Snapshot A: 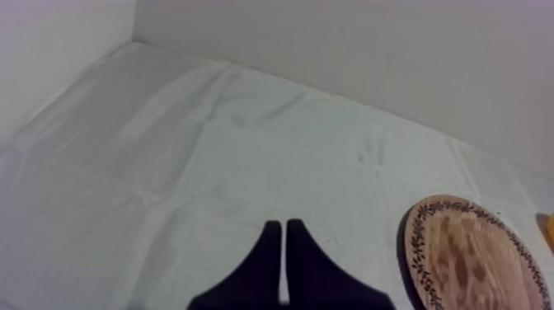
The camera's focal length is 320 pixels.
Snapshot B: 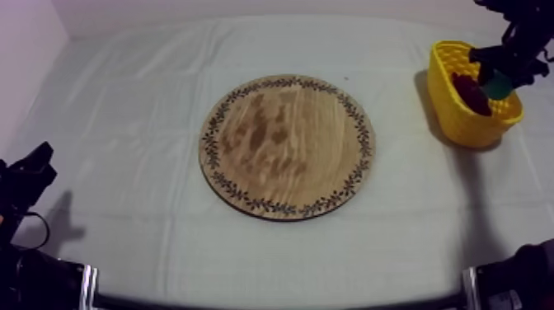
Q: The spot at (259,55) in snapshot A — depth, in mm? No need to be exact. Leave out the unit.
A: 653
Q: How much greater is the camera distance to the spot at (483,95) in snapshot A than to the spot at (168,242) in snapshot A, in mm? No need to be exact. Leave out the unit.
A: 316
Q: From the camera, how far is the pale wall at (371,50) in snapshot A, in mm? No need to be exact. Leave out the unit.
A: 616
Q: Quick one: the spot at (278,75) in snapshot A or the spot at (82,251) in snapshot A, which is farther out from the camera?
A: spot at (278,75) in snapshot A
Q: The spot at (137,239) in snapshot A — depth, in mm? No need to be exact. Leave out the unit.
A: 297
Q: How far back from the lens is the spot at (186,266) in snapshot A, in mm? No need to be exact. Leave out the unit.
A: 288
